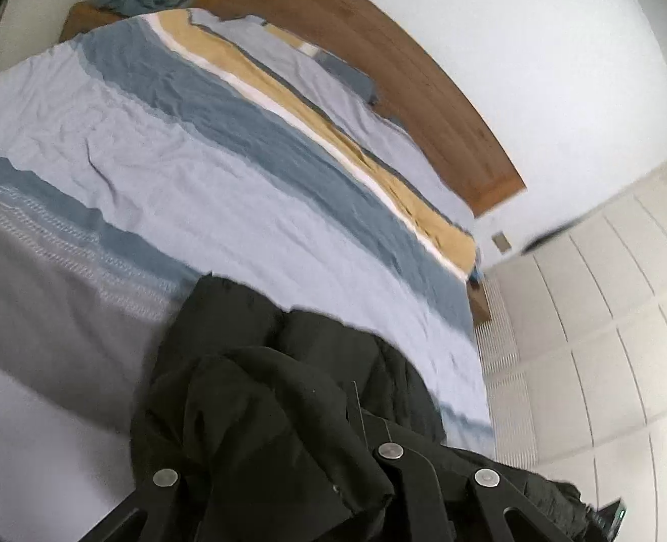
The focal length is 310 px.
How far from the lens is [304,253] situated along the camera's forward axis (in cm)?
61.0

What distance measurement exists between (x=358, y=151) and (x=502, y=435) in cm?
151.1

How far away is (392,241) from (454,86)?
89.1cm

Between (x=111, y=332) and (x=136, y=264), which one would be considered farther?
(x=136, y=264)

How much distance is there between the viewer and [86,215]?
321mm

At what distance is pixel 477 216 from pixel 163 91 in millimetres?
1587

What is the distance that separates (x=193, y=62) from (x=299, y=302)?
2.550 ft

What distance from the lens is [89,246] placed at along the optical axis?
12.12 inches

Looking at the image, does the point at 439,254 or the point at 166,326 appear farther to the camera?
the point at 439,254

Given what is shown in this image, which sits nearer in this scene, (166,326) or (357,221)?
(166,326)

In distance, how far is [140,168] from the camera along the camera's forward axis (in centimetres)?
42.4

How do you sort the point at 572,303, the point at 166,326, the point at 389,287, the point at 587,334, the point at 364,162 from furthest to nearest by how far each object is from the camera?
1. the point at 572,303
2. the point at 587,334
3. the point at 364,162
4. the point at 389,287
5. the point at 166,326

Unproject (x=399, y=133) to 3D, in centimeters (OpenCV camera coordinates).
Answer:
(28.0, -59.1, 122.5)

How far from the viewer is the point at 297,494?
0.195 ft

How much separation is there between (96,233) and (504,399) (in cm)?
180.7

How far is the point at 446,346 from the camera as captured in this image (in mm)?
868

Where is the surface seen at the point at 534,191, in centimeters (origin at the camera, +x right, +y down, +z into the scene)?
(115.1, -49.3, 149.7)

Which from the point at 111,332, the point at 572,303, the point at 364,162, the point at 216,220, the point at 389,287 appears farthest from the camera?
the point at 572,303

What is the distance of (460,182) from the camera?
149.8cm

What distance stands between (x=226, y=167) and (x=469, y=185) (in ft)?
4.380

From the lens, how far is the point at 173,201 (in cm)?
44.4

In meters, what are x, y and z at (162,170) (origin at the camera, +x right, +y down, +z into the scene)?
(-0.286, -0.179, 0.456)

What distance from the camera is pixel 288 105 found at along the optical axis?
3.053ft
